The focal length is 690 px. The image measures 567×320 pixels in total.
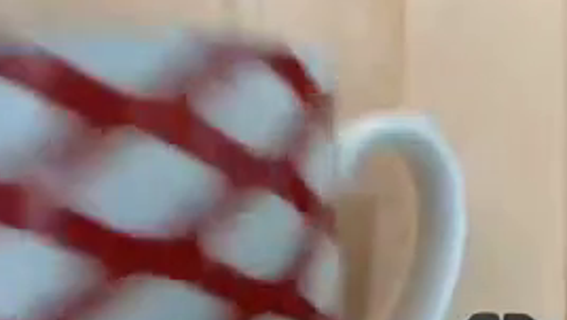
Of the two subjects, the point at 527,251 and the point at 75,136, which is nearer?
the point at 75,136

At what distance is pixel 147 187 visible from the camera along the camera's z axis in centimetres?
11.3

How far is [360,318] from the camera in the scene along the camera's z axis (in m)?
0.168

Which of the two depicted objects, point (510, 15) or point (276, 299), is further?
point (510, 15)

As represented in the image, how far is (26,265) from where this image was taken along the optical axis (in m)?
0.110

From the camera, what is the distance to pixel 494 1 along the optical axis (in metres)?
0.176

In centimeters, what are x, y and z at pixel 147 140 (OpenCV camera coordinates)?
(-2.0, -0.3, 11.3)

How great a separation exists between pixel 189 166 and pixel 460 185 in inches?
2.96

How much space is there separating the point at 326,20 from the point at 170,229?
0.081 meters

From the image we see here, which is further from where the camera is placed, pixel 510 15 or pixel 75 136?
pixel 510 15

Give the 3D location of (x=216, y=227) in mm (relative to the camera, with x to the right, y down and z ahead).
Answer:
(-10, 11, 118)

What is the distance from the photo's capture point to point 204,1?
0.575 ft

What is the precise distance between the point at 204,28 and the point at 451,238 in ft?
0.253

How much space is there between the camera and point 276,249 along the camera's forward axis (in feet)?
0.403

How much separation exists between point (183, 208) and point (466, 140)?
0.087 meters

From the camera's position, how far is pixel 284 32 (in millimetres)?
175

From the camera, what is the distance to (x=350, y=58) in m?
0.175

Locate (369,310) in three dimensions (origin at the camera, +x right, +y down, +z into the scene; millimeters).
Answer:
(21, 37, 169)

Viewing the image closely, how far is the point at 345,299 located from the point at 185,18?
0.253 feet

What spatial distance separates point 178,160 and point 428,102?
8.1 centimetres

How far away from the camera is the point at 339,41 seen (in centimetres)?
17.5
